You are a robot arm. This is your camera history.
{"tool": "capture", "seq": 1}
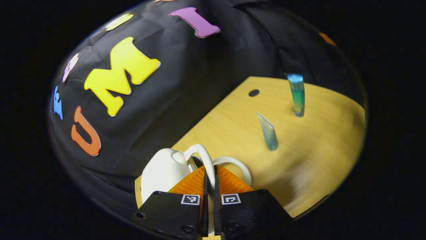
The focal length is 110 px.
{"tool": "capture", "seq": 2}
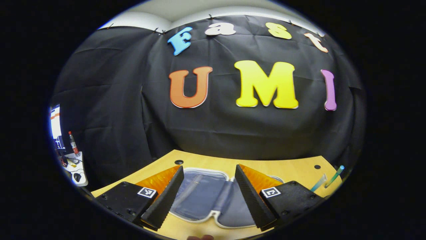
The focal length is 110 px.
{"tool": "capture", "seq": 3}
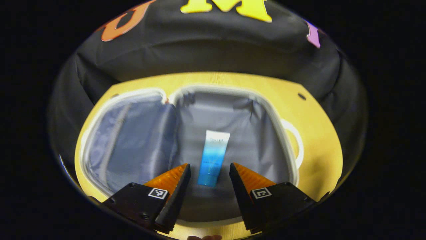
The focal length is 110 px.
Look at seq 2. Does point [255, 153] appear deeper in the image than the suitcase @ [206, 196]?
yes
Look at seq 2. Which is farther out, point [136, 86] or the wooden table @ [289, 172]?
point [136, 86]
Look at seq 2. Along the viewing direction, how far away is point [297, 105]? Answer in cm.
about 44.2 centimetres
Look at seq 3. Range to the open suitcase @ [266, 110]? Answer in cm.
about 21.0 centimetres
